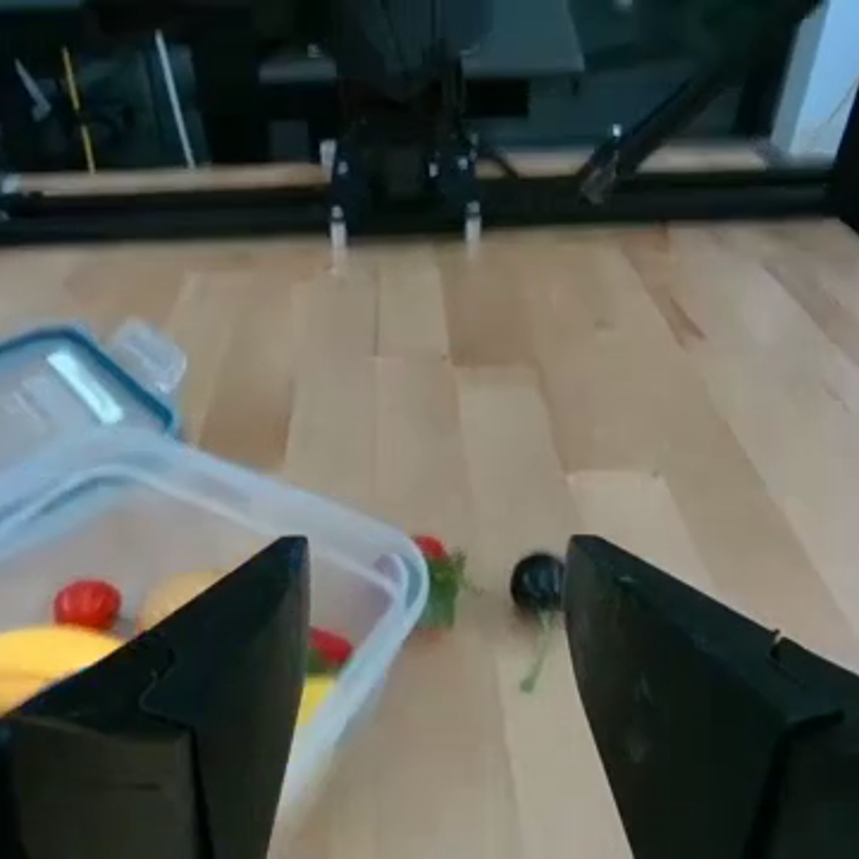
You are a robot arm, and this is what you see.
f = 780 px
Q: My fingers vs the tub at (118, 573): how far apart, left to right?
A. right: 0.121 meters
B. left: 0.121 meters
A: B. left: 0.121 meters
Q: Would the tub at (118, 573) remain out ahead of the end effector after it moves 0.3 meters forward?
A. No
B. Yes
A: A. No
Q: Please tell me how far I should go up or down in the gripper's frame to center on the tub at (118, 573).
A. down: 0.114 meters
B. up: 0.114 meters
A: A. down: 0.114 meters
